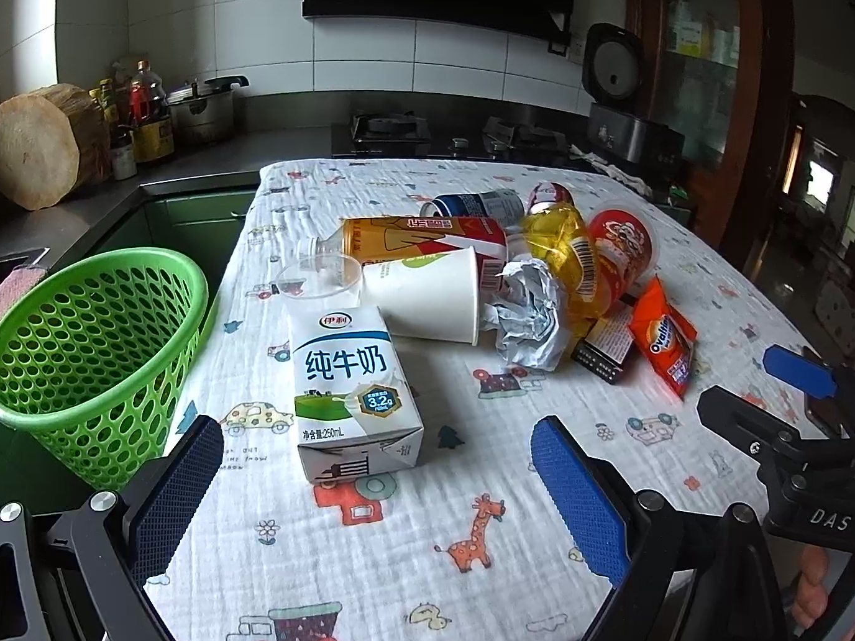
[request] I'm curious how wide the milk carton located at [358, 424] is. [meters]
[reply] Roughly 0.060 m.
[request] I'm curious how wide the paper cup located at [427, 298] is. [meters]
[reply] Roughly 0.057 m.
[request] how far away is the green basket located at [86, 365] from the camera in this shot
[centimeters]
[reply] Roughly 38.9 cm.
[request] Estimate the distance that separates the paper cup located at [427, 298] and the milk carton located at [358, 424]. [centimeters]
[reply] Roughly 10.9 cm.
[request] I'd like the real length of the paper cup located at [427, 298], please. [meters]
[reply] Roughly 0.081 m.
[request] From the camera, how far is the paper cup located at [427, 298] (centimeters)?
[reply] Roughly 26.0 cm.
